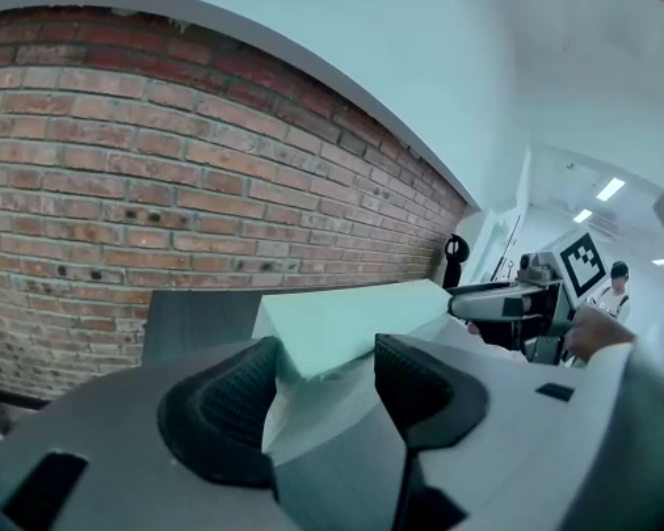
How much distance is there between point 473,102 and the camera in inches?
26.22

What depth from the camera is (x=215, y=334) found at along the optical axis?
0.43 meters

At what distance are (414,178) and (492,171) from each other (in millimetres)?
937

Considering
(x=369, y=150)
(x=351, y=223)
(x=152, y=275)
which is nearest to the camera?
(x=152, y=275)

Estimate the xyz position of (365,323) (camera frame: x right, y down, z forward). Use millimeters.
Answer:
(21, 36, 122)

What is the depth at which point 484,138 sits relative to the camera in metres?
0.88

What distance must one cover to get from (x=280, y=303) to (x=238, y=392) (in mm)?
52

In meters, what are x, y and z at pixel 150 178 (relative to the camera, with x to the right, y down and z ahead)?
(-0.425, -0.188, 0.331)

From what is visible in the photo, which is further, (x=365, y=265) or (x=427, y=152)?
(x=365, y=265)

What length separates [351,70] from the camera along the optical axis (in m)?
0.34

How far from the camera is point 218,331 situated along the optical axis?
448mm

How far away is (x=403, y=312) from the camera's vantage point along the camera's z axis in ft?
0.47

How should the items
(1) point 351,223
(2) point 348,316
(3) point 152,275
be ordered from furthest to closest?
(1) point 351,223
(3) point 152,275
(2) point 348,316

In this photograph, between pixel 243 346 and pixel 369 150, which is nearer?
pixel 243 346

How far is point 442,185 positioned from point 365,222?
26.18 inches

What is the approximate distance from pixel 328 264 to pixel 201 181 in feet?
1.78

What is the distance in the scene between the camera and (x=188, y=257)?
18.73 inches

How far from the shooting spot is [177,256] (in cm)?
45.6

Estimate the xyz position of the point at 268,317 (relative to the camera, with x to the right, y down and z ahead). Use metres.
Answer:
(-0.034, 0.029, 0.105)

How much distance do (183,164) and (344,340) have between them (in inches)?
20.41

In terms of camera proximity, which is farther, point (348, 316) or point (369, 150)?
point (369, 150)

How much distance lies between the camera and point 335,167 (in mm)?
603

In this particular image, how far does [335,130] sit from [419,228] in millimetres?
794
